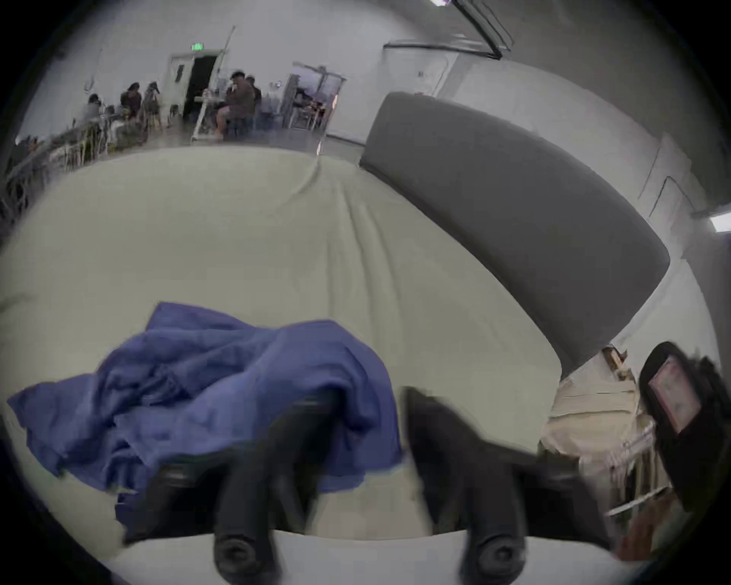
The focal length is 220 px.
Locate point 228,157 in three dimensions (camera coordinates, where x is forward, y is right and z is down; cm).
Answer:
(64.2, -54.9, -54.2)

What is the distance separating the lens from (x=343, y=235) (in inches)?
18.77

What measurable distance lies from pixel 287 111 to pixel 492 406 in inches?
286.55

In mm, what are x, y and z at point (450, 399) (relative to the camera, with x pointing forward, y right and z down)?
(273, 122, 153)

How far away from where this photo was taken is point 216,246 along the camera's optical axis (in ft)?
1.017

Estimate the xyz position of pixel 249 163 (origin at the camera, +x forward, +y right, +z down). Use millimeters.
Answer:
(643, -436, -484)

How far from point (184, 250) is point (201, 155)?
2.287 ft

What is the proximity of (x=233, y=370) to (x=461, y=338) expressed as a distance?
368 millimetres

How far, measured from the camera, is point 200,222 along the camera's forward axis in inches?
13.18

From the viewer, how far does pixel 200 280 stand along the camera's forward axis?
10.06 inches

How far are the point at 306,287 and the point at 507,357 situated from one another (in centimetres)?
42.3

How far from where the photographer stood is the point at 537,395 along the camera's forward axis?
335 millimetres

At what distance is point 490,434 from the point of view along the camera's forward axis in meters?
0.246

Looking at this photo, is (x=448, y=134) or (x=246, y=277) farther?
(x=448, y=134)

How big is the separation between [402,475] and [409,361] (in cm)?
15.7

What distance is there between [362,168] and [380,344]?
114.5cm

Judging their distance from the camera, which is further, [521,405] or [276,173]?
[276,173]

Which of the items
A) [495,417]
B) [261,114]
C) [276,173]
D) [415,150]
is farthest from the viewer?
[261,114]

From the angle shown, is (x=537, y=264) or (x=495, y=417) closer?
(x=495, y=417)

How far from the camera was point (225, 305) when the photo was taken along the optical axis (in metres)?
0.249

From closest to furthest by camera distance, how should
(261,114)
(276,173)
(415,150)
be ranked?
(276,173) < (415,150) < (261,114)

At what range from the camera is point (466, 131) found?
62.2 centimetres

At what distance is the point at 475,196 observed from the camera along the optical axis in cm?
66.7
